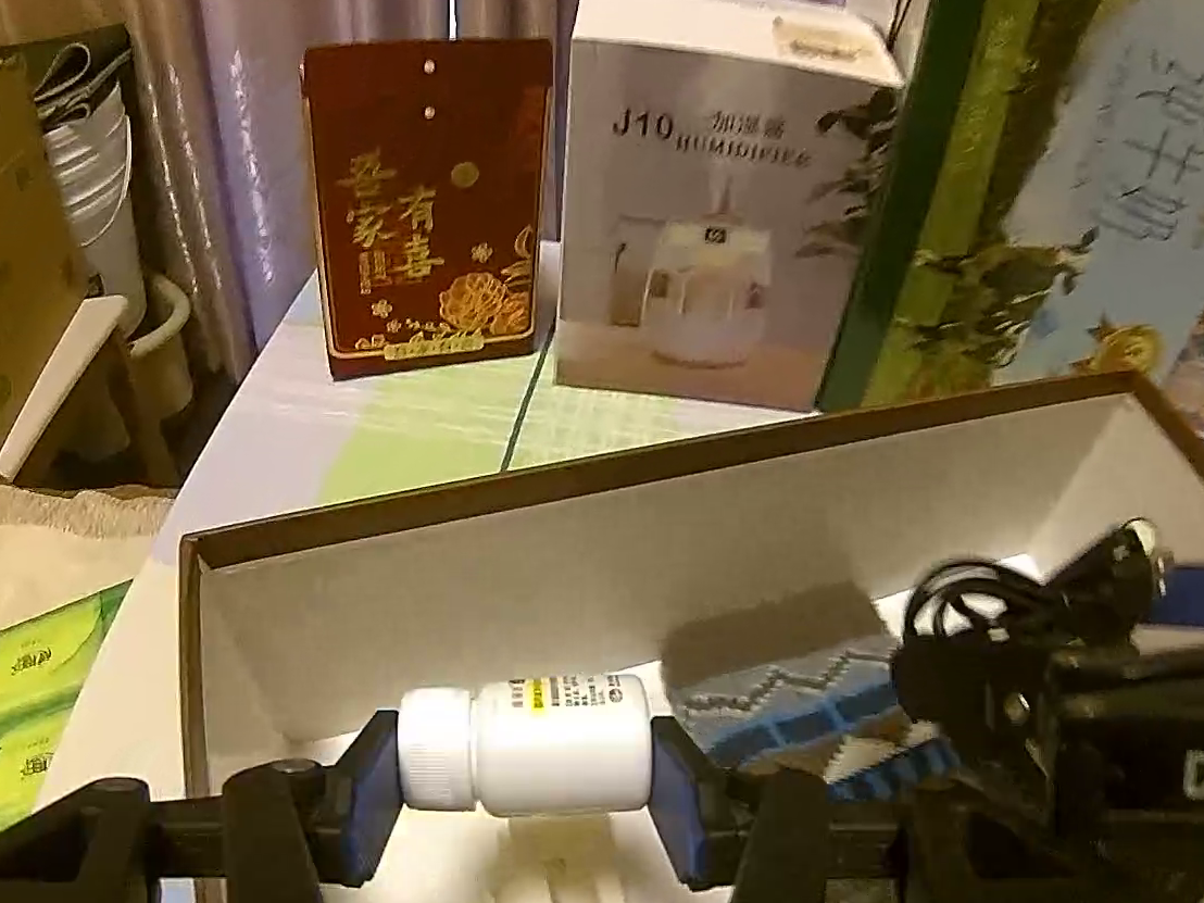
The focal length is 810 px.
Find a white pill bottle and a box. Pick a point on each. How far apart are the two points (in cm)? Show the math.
White pill bottle: pixel (551, 740), depth ~ 12.7 cm
Box: pixel (726, 123), depth ~ 28.4 cm
Gap across the image ~ 21.0 cm
Depth gap = 28.4 - 12.7 = 15.7 cm
Straight-line distance = sqrt(gap across the image**2 + depth gap**2) = sqrt(21.0**2 + 15.7**2) = 26.2 cm
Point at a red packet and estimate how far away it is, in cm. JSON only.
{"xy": [425, 137], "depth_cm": 31.2}
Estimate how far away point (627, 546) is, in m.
0.237
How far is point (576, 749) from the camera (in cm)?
12.6
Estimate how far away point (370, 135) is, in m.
0.306
